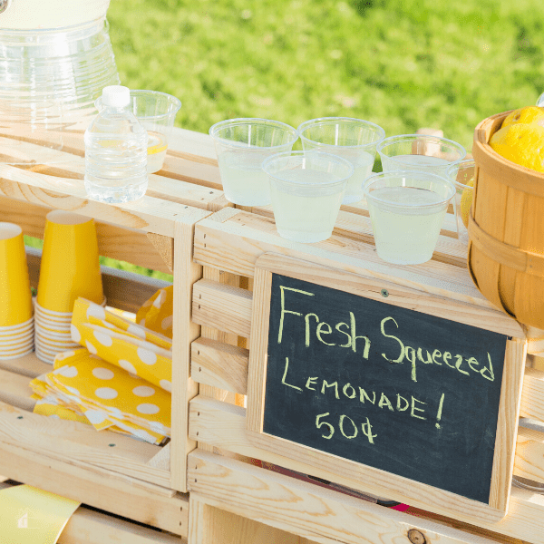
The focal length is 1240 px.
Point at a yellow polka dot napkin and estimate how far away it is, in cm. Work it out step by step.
Pixel: (103, 395)
Endpoints: (42, 375), (169, 419)
Apparent size = sqrt((169 - 42)^2 + (419 - 375)^2) = 134 px
True size ≈ 14.5 cm
Depth = focal length * true size / apparent size = 1240 * 14.5 / 134 = 134.2 cm
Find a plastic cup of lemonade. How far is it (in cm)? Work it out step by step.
Pixel: (407, 213)
Endpoints: (401, 264), (412, 170)
Apparent size = sqrt((412 - 401)^2 + (264 - 170)^2) = 95 px
True size ≈ 8.0 cm
Depth = focal length * true size / apparent size = 1240 * 8.0 / 95 = 104.4 cm
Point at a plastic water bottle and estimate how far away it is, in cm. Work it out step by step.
Pixel: (116, 150)
Endpoints: (115, 85), (115, 202)
Apparent size = 202 - 85 = 117 px
True size ≈ 11.0 cm
Depth = focal length * true size / apparent size = 1240 * 11.0 / 117 = 116.6 cm
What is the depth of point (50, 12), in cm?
118.2
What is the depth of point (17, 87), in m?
1.273
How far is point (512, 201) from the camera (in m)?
0.932
